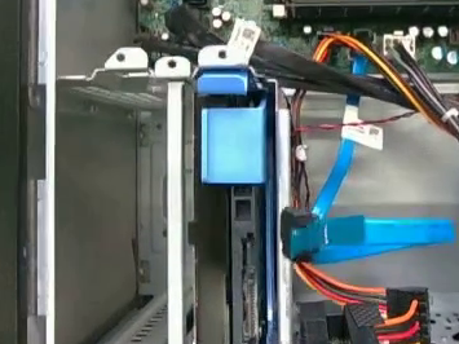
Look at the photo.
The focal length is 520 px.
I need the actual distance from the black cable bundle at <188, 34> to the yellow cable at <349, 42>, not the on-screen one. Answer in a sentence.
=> They're about 3 in apart.
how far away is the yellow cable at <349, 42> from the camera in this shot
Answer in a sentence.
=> The yellow cable at <349, 42> sits about 11 in away.
